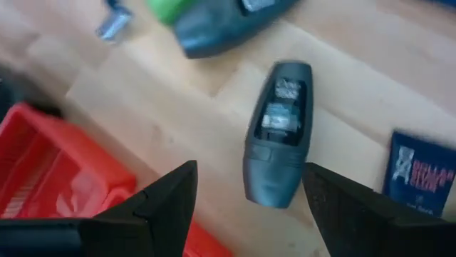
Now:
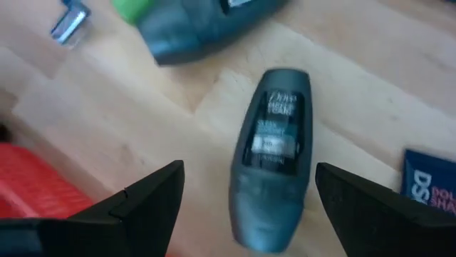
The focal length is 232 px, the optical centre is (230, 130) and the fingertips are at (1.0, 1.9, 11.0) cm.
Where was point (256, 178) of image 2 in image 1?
[265, 148]
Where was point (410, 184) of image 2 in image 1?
[395, 158]
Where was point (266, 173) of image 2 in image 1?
[273, 144]
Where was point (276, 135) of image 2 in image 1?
[282, 114]
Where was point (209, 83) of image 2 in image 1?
[228, 73]
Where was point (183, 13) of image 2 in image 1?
[209, 15]
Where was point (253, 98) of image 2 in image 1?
[264, 85]
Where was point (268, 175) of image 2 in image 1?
[275, 145]
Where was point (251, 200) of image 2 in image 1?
[261, 165]
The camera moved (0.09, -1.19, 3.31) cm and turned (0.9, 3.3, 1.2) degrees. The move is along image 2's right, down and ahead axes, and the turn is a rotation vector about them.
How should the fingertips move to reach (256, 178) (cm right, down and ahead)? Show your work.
Match in image 1: (265, 148)
Lens distortion: small
Without the rotation = (265, 148) rotated by (-0.9, -3.3, -1.2) degrees = (252, 151)
Shift in y = 151 - 178 = -27 px
Pixels from centre = 151 - 130 = 21 px
Depth = (focal length · move down - pixels from centre · move ahead) / shift = (232 · (-1.19) - 21 · 3.31) / (-27) = (-276.08 - 69.51) / (-27) = -345.59 / (-27) = 12.8 cm
Right of the camera = (x - centre x) · depth / focal length = (256 - 230) · 12.8 / 232 = 1.4 cm
Down from the camera = (y - centre y) · depth / focal length = (178 - 130) · 12.8 / 232 = 2.6 cm
From the fingertips = (right, down, depth) - fingertips = (1.4, 2.6, 12.8) - (1.0, 1.9, 11.0) = (0.4, 0.7, 1.8) cm
If I closed now, would that point be between the fingertips? maybe
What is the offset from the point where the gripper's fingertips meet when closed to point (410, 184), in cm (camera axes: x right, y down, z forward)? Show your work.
Match in image 1: (395, 158)
Lens distortion: small
Without the rotation = (395, 158) rotated by (-0.9, -3.3, -1.2) degrees = (376, 157)
Shift in x = 376 - 410 = -34 px
Pixels from centre = 376 - 230 = 146 px
Depth = (focal length · move right - pixels from centre · move ahead) / shift = (232 · 0.09 - 146 · 3.31) / (-34) = (20.88 - 483.26) / (-34) = -462.38 / (-34) = 13.6 cm
Right of the camera ≈ 10.7 cm
Down from the camera ≈ 3.2 cm
From the fingertips = (right, down, depth) - fingertips = (10.7, 3.2, 13.6) - (1.0, 1.9, 11.0) = (9.7, 1.3, 2.6) cm
If I closed now, would that point be between the fingertips? no
